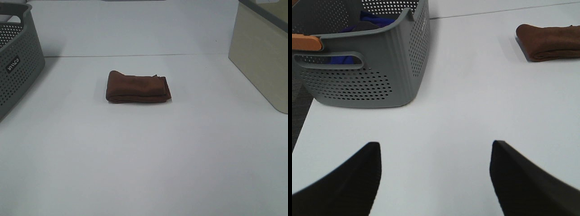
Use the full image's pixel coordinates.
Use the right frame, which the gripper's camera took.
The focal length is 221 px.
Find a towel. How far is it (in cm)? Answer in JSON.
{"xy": [548, 43], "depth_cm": 49.7}
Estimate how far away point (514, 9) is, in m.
0.69
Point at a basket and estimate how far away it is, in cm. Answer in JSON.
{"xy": [369, 67], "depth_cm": 37.5}
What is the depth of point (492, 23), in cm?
64.3
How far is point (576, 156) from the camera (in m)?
0.37
